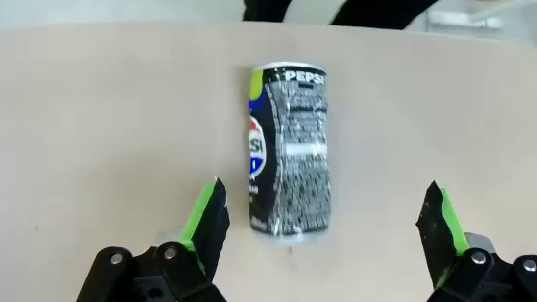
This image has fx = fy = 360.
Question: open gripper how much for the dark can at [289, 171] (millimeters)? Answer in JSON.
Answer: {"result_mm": 52}

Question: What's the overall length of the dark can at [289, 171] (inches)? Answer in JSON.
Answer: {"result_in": 4.2}

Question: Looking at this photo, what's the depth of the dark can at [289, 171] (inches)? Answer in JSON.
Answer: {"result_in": 8.6}

